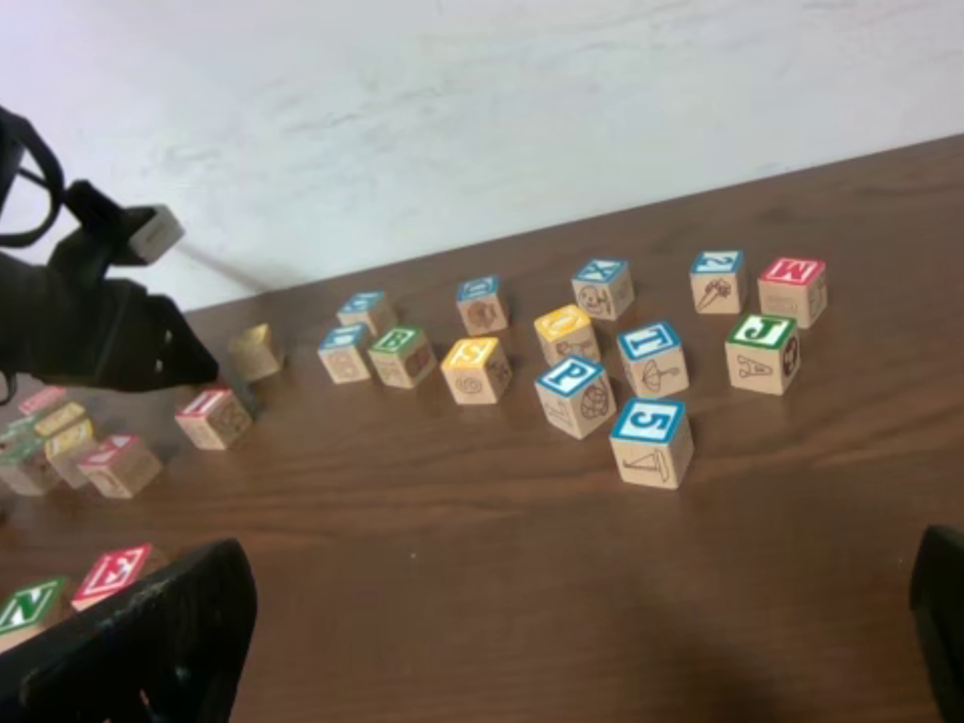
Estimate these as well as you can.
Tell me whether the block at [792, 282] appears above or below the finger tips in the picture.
above
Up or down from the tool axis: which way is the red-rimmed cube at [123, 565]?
down
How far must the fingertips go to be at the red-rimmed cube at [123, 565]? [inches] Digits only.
12.8
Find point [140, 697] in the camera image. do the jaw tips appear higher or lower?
higher
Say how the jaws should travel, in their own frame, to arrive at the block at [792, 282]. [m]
right: 0.126, down: 0.045, forward: 0.290
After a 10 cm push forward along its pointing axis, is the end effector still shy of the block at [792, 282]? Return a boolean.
true
